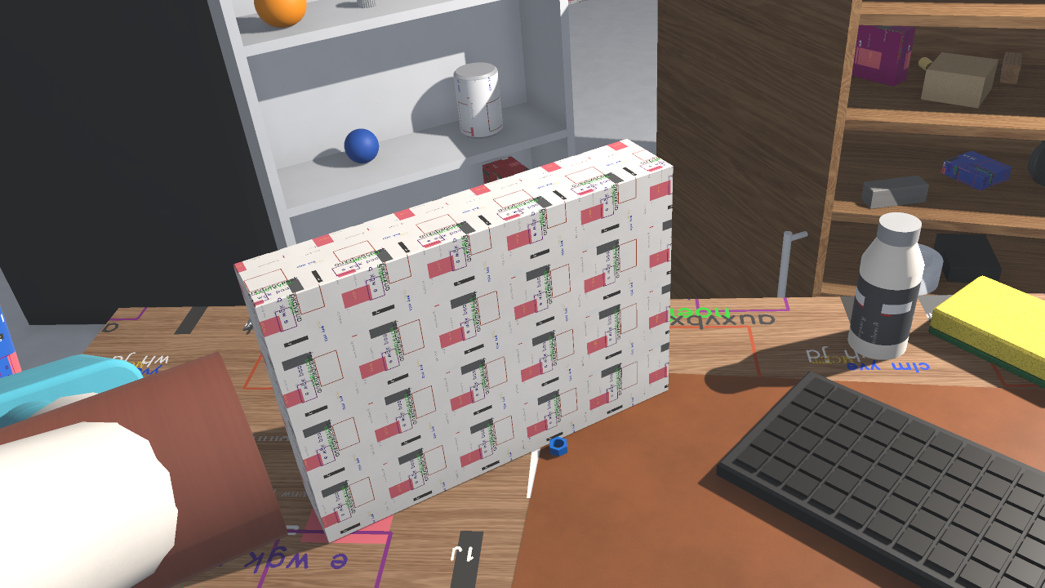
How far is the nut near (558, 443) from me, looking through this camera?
64.8 cm
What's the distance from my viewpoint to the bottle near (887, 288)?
66.3 cm
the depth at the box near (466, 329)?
55.9 cm
